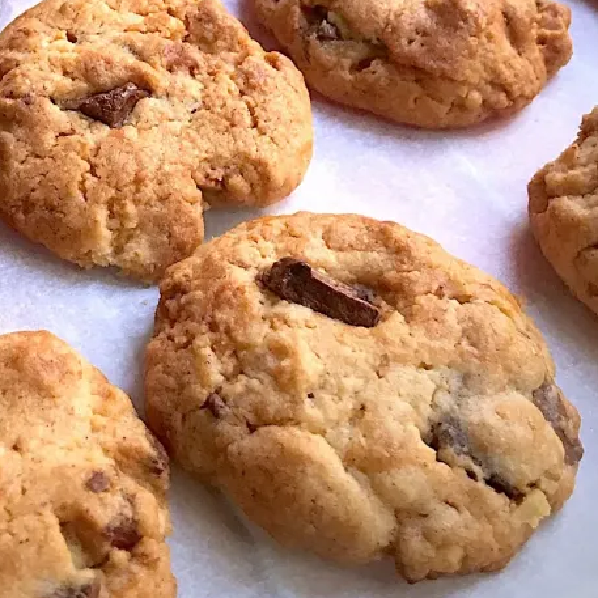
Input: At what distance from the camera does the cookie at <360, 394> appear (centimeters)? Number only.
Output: 24.5
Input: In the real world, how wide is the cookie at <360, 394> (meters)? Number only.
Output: 0.060
